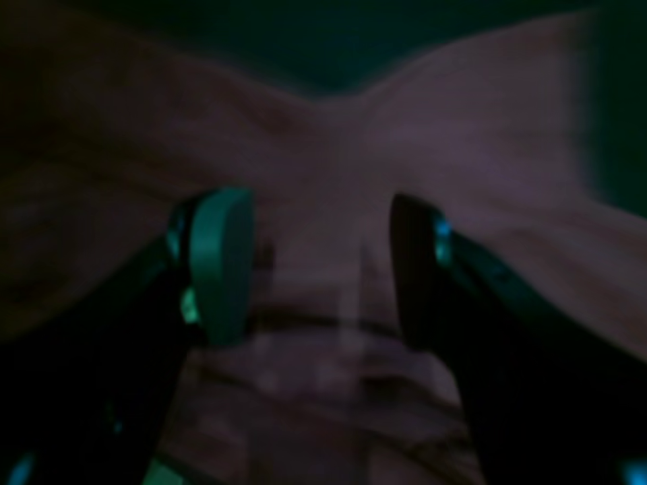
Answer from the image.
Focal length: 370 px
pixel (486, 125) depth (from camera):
19 centimetres
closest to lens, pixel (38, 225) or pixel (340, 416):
Pixel (340, 416)
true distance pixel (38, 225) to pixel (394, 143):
23 centimetres
